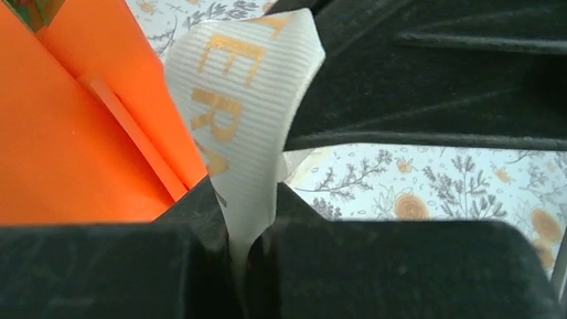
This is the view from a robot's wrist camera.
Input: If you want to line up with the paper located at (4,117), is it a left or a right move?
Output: To center on the paper located at (4,117), the arm must translate left.
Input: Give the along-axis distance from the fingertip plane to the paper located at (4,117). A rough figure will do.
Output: The forward offset of the paper located at (4,117) from the gripper's fingertips along the gripper's pointing direction is 7 cm.
